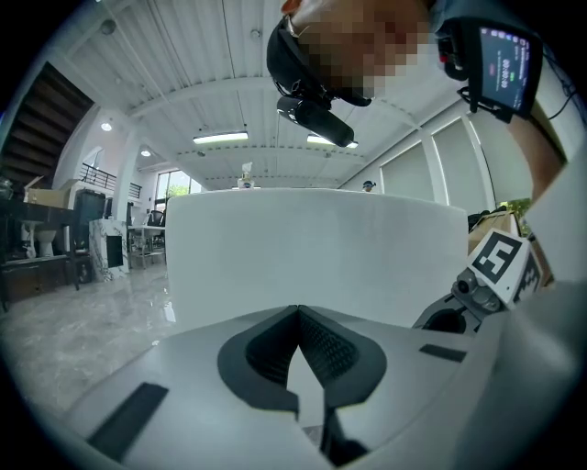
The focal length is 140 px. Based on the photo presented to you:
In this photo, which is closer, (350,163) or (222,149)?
(222,149)

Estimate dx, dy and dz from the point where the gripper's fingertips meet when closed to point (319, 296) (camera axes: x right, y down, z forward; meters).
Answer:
(0.027, 0.037, 0.082)

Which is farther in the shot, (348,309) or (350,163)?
(350,163)

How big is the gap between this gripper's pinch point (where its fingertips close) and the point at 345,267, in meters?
0.105

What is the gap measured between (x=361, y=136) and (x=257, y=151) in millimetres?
2649

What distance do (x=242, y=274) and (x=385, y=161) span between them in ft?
14.742

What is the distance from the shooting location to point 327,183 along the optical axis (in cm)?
518.9

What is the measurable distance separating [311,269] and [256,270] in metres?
0.075

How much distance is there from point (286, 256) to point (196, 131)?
3779mm

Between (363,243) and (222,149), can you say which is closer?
(363,243)

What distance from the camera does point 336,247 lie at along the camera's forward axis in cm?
18.9

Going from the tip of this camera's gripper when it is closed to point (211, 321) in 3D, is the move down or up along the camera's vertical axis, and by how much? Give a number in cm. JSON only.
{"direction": "down", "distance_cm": 8.2}

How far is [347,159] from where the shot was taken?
11.739ft

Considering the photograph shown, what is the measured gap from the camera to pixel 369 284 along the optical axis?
0.200 meters

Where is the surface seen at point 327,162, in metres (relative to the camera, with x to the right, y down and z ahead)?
(1.017, -2.300, 4.031)

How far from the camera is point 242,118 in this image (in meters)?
2.171

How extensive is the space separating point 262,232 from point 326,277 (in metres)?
0.108

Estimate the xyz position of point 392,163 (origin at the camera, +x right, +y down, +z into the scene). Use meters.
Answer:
(2.595, -1.936, 3.050)

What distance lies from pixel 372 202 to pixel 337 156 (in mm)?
4133

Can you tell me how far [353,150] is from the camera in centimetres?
333.5

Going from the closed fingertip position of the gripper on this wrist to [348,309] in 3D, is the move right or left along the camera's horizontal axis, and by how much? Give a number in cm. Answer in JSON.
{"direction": "right", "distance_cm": 7.6}

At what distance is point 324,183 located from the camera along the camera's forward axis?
517.8 cm

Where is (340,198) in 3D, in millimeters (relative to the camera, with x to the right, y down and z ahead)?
(63, -51, 184)

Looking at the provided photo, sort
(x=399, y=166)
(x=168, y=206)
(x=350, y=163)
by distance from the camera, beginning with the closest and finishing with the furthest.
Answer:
(x=168, y=206) < (x=399, y=166) < (x=350, y=163)

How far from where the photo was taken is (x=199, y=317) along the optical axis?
6.91 inches

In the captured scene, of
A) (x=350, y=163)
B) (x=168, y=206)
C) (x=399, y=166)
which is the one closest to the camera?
(x=168, y=206)

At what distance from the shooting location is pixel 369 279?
199 millimetres
